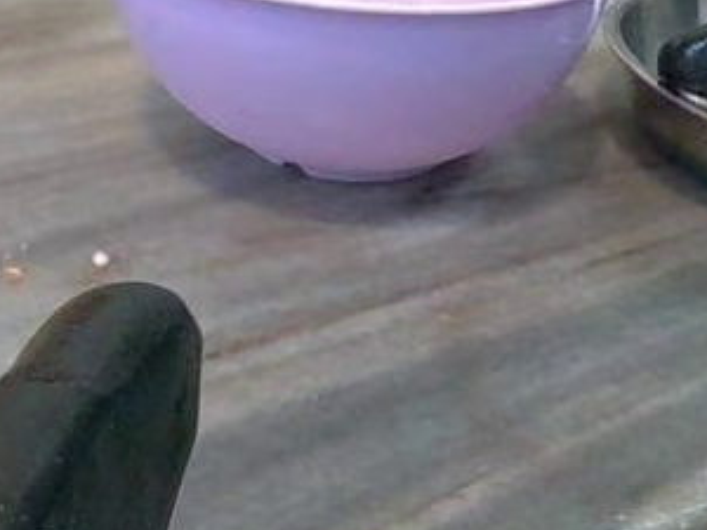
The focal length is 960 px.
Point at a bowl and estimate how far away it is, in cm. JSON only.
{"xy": [366, 20], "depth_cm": 20.5}
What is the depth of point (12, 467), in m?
0.07
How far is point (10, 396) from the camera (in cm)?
7.3
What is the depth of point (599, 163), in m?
0.30
